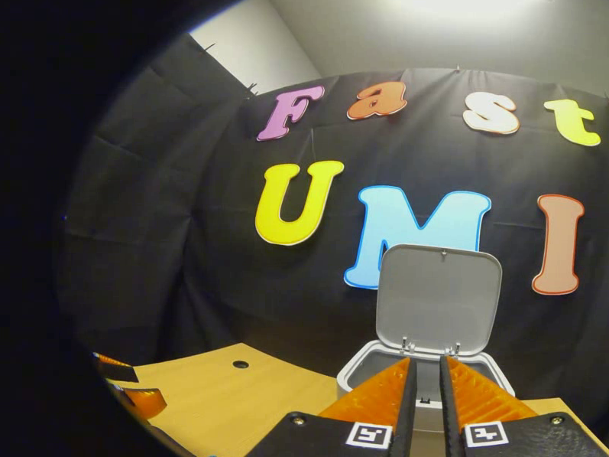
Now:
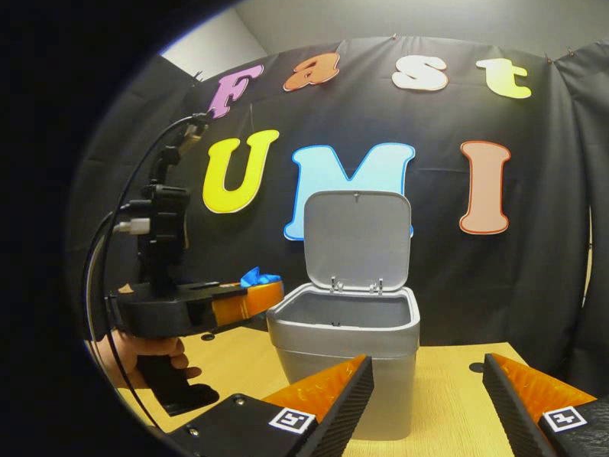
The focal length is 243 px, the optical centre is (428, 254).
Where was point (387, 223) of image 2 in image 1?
[474, 286]
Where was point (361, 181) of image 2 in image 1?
[434, 231]
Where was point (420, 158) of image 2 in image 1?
[496, 211]
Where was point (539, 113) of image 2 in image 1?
[608, 162]
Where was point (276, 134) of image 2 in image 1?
[340, 166]
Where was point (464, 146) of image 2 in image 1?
[541, 200]
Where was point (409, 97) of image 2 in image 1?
[483, 140]
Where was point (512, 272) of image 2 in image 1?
[576, 331]
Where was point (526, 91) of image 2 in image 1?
[596, 138]
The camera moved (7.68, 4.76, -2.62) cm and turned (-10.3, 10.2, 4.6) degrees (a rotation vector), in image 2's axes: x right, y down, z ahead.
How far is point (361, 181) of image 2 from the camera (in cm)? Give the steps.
In image 1: (434, 231)
Lens distortion: too large to triangulate
Depth ≈ 59.4 cm
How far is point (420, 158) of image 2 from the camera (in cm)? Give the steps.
In image 1: (496, 211)
Lens distortion: too large to triangulate
Depth ≈ 61.7 cm
